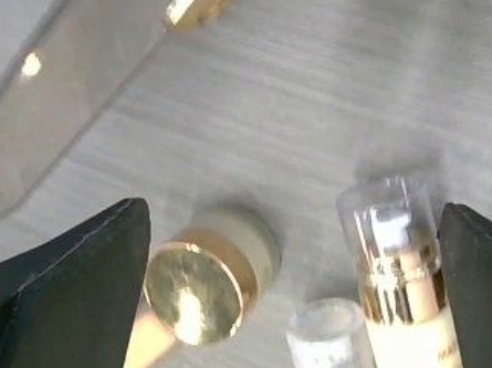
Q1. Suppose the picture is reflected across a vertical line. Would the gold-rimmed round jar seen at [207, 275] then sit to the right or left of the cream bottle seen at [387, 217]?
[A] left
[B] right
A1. B

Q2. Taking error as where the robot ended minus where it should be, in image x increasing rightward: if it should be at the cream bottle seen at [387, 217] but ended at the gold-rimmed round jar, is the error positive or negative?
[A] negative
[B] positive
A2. A

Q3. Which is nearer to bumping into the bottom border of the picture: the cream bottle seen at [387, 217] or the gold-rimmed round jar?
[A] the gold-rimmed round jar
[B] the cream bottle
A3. A

